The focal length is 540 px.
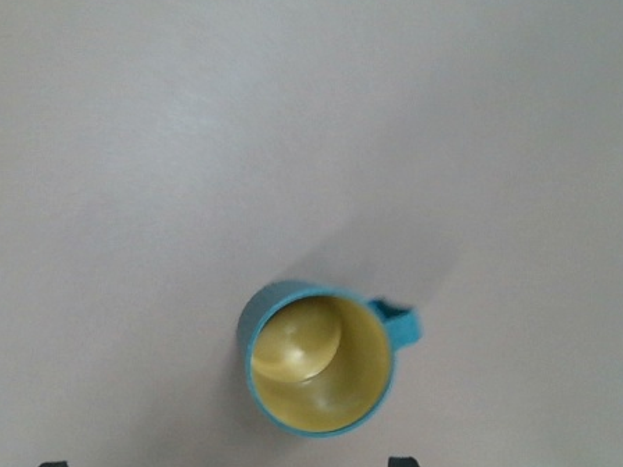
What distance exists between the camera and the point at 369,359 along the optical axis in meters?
0.349

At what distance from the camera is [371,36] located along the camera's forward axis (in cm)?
38.5

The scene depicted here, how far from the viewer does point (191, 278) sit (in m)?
0.361

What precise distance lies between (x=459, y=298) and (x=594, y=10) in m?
0.230

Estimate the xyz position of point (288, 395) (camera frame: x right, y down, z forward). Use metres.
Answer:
(-0.016, 0.111, 0.361)

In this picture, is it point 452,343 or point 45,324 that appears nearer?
point 45,324

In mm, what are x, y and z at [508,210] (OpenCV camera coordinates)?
(143, -16, 407)

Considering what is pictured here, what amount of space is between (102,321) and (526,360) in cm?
31.1

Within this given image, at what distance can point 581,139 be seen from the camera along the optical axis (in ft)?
1.372

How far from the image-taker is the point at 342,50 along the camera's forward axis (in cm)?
38.1

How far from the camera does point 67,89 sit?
345 mm

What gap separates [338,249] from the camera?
382mm

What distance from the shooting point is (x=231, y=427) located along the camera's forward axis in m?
0.367

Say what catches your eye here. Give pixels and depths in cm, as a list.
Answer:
- cup (317, 362): 37.6 cm

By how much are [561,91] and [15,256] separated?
400 mm

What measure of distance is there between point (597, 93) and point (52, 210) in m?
0.397

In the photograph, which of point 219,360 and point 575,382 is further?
point 575,382

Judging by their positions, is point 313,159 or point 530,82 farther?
point 530,82
